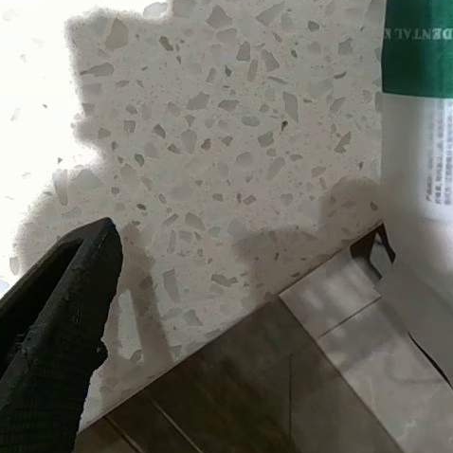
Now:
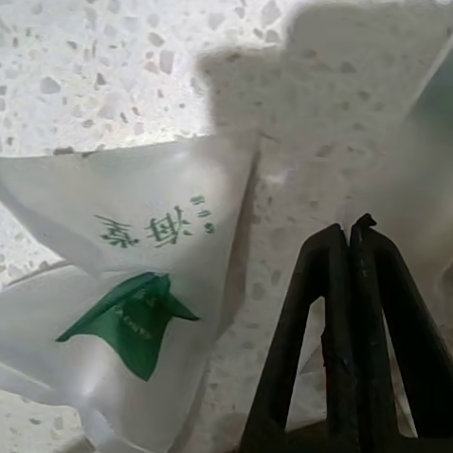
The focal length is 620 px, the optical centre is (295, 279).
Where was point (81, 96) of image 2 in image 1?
out of view
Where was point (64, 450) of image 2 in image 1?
out of view
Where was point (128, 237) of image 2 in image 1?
out of view
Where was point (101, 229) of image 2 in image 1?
out of view
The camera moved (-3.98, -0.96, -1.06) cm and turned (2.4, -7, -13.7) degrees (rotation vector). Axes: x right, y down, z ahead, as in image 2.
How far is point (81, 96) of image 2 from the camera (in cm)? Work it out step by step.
Match in image 1: out of view, so can't triangulate
Estimated depth ≈ 15.3 cm
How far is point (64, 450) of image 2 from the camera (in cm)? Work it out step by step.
Match in image 1: out of view, so can't triangulate
Estimated depth ≈ 18.7 cm
